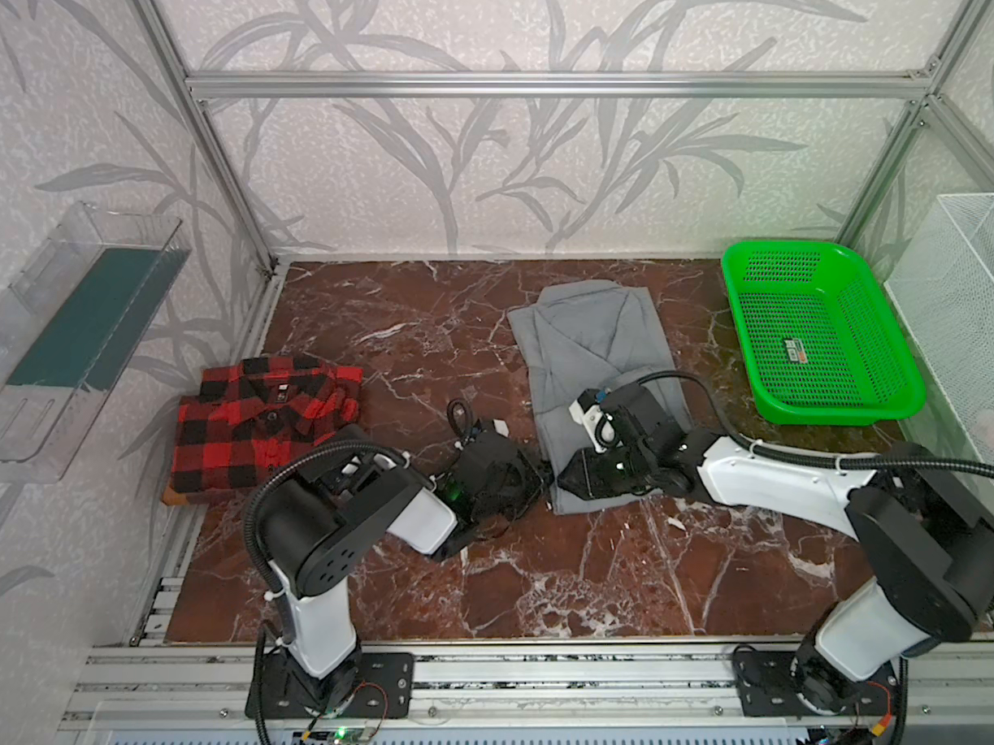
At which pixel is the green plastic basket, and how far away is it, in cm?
(824, 342), 111.1 cm
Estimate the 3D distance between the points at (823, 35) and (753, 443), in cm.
70.3
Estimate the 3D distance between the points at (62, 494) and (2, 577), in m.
0.107
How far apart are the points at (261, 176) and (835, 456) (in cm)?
105.2
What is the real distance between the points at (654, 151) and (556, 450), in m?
0.573
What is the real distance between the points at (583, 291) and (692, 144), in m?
0.339
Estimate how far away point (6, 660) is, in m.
0.665
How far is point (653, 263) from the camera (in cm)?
126.3
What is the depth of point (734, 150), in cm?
110.7
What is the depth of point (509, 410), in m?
1.018
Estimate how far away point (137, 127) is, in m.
0.891
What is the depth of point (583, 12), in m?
0.909
